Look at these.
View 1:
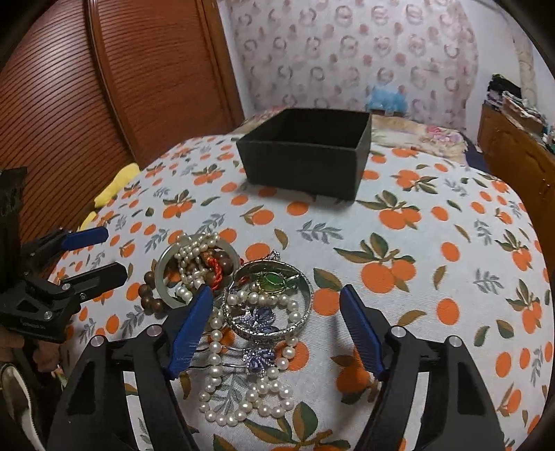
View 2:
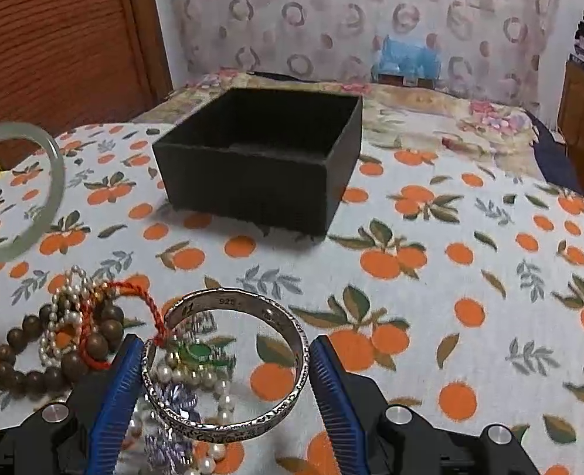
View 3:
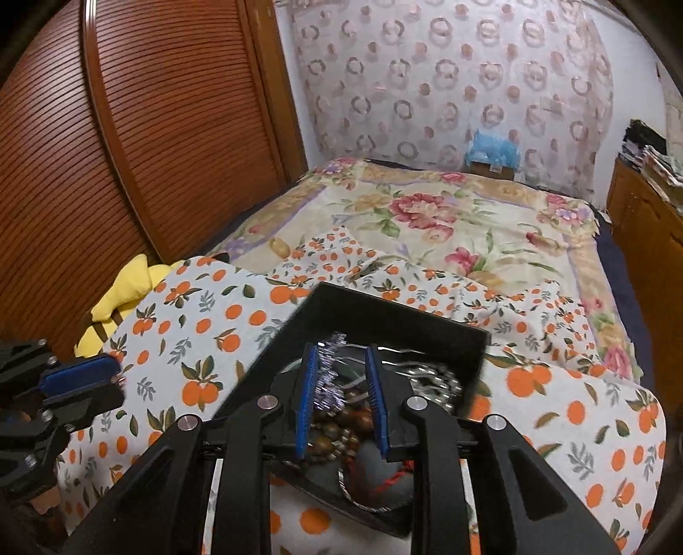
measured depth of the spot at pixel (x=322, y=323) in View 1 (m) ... 0.13
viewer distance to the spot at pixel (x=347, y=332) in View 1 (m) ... 0.12
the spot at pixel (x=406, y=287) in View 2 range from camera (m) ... 0.21
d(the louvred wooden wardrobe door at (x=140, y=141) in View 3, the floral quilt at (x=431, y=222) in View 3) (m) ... 1.01
